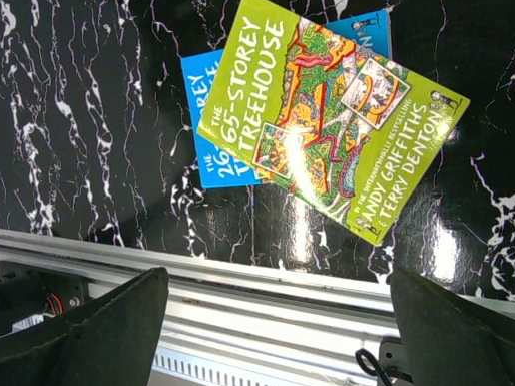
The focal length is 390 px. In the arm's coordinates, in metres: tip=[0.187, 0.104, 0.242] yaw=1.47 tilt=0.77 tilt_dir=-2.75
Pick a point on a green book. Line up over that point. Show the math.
Green book: pixel (344, 127)
Where the gripper would land: (378, 205)
Gap right in the image ≈ -0.029 m
Gap up in the image ≈ 0.061 m
Image right, in the arm's axes = (cos(yaw), sin(yaw)) = (cos(1.47), sin(1.47)) = (0.101, 0.995)
Image up, in the arm's axes = (-sin(yaw), cos(yaw)) = (-0.995, 0.101)
Move = gap right × image right + gap up × image up = -0.029 × (0.101, 0.995) + 0.061 × (-0.995, 0.101) = (-0.064, -0.023) m
New position = tip + move = (0.187, 0.104) + (-0.064, -0.023) = (0.123, 0.081) m
Distance to move = √((-0.064)² + (-0.023)²) = 0.068 m
Lined up already (within 0.02 m)? 0.068 ≥ 0.02, so no
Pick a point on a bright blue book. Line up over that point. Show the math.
Bright blue book: pixel (369, 29)
Where the gripper would land: (378, 205)
Gap right in the image ≈ -0.016 m
Gap up in the image ≈ 0.138 m
Image right, in the arm's axes = (cos(yaw), sin(yaw)) = (cos(1.47), sin(1.47)) = (0.101, 0.995)
Image up, in the arm's axes = (-sin(yaw), cos(yaw)) = (-0.995, 0.101)
Move = gap right × image right + gap up × image up = -0.016 × (0.101, 0.995) + 0.138 × (-0.995, 0.101) = (-0.139, -0.002) m
New position = tip + move = (0.187, 0.104) + (-0.139, -0.002) = (0.048, 0.102) m
Distance to move = √((-0.139)² + (-0.002)²) = 0.139 m
Lined up already (within 0.02 m)? 0.139 ≥ 0.02, so no
